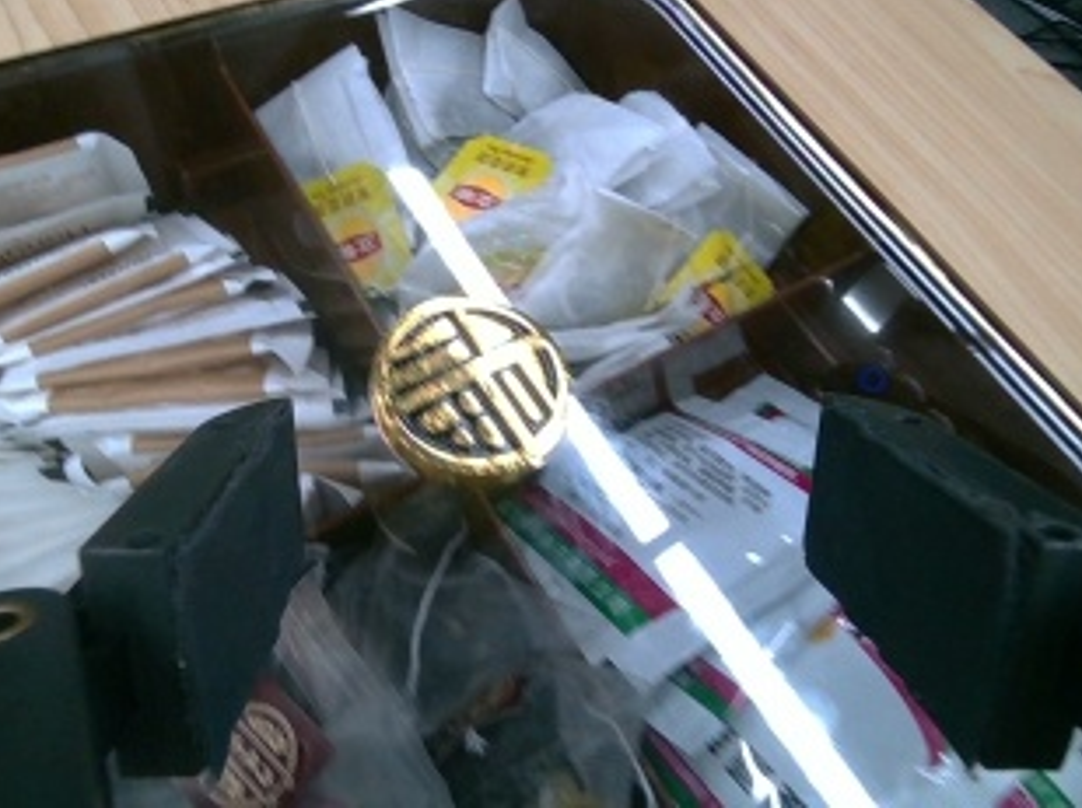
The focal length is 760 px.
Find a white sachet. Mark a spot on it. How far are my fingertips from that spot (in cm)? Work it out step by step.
Where the fingertips would meet: pixel (549, 432), depth: about 11.2 cm
White sachet: pixel (530, 71), depth: about 22.1 cm
Ahead = object depth - fingertip depth = 22.1 - 11.2 = 10.9 cm
Right of the fingertips: about 0.3 cm
Down from the fingertips: about -9.9 cm
Total distance = sqrt(ahead^2 + right^2 + down^2) = sqrt(10.9^2 + 0.3^2 + (-9.9)^2) = 14.7 cm
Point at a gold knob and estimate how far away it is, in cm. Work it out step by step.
Location: (470, 386)
Opposite edges: (371, 376), (565, 408)
Span in pixels = sqrt((565 - 371)^2 + (408 - 376)^2) = 197 px
Actual span: about 3.2 cm
Depth = focal length * actual span / span in pixels = 760 * 3.2 / 197 = 12.3 cm
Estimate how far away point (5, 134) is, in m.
0.174
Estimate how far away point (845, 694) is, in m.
0.150
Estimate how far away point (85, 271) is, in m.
0.177
